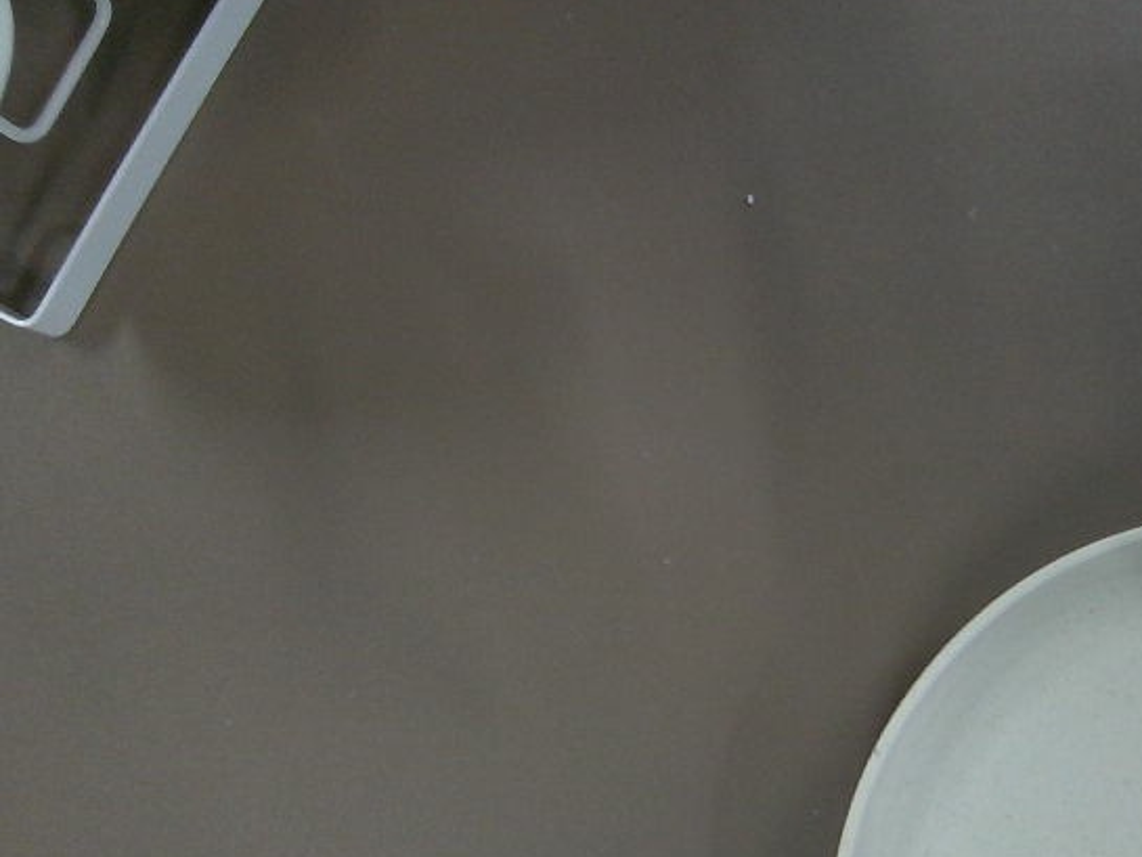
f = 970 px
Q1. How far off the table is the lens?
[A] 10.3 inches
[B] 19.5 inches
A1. A

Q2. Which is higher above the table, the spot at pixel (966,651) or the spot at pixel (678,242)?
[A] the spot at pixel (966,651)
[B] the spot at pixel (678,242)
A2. A

